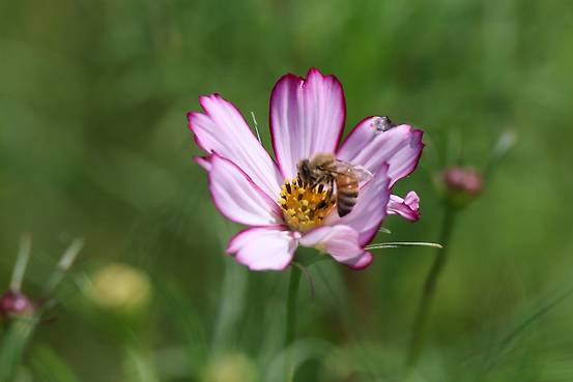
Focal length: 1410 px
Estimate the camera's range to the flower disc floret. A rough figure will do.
12 inches
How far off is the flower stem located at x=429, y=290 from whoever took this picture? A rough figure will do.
13 inches
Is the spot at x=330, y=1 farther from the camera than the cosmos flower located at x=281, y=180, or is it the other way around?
The spot at x=330, y=1
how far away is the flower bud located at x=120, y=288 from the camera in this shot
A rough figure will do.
13 inches
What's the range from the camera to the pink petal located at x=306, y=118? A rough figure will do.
12 inches
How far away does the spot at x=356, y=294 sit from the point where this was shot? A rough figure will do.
17 inches
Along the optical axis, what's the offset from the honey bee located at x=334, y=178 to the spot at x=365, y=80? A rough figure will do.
5 inches
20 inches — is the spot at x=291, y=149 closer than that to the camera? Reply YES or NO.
YES
